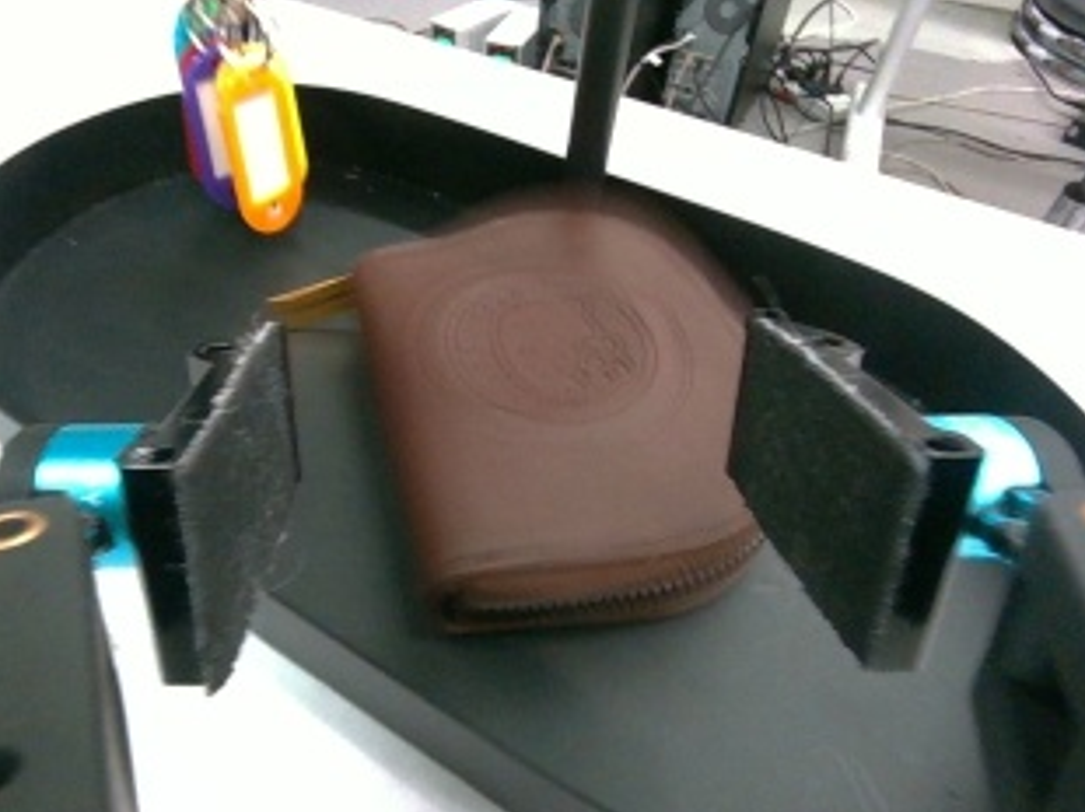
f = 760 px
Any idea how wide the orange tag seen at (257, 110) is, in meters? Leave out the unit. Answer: 0.020
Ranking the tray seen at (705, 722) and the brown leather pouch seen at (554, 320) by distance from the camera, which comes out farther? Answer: brown leather pouch
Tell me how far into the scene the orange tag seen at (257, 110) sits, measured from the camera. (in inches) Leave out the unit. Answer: 8.0
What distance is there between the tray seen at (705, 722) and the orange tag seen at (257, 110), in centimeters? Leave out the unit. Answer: 18.3
